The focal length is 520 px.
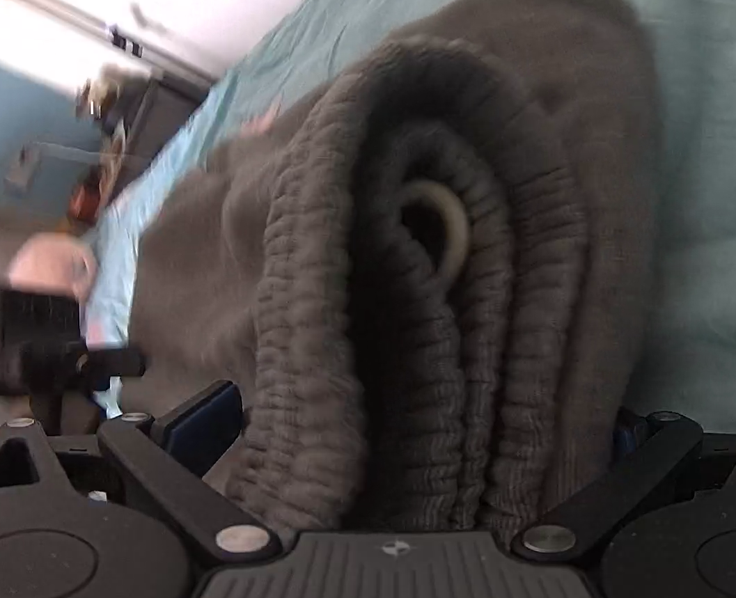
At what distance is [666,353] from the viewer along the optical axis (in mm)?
122

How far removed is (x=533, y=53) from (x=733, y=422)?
11.6 centimetres

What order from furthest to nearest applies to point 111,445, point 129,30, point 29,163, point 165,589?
point 29,163 → point 129,30 → point 111,445 → point 165,589

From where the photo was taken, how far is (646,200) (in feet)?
0.378

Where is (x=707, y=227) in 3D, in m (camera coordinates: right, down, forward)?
(0.093, -0.019, 0.120)

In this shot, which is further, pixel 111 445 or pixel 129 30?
pixel 129 30

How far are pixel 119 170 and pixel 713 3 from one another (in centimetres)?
172.8

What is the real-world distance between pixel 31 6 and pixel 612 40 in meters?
1.987

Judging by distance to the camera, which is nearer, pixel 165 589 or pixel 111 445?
pixel 165 589

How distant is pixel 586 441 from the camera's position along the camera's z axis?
4.24 inches

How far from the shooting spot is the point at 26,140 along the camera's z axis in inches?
69.95

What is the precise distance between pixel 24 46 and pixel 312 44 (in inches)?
72.55

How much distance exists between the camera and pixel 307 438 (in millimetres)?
94

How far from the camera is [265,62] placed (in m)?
0.534

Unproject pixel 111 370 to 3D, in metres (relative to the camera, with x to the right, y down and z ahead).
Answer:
(-0.156, 0.045, 0.287)

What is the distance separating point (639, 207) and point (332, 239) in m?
0.076

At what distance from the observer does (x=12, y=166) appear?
176.2cm

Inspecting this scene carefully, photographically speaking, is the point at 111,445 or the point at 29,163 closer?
the point at 111,445

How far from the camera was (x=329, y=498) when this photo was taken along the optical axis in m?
0.090

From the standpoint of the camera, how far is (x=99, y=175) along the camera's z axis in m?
1.737

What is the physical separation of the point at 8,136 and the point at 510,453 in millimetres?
2358

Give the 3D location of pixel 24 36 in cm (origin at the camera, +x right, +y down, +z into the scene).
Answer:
(-133.7, -96.8, 147.3)

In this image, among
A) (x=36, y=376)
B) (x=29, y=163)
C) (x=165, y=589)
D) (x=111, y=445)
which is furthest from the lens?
(x=29, y=163)
